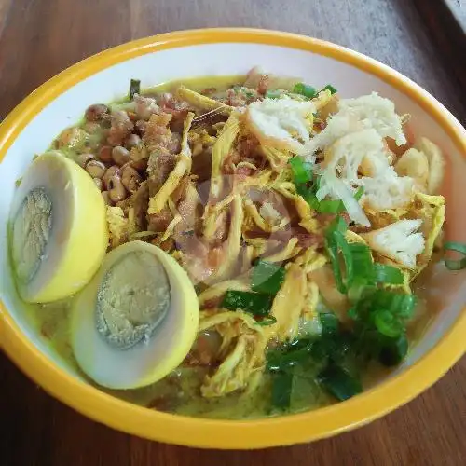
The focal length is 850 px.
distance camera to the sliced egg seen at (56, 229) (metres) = 0.298
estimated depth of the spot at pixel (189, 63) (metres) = 0.402
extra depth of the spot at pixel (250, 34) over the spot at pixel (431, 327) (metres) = 0.088
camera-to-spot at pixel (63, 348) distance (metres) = 0.304
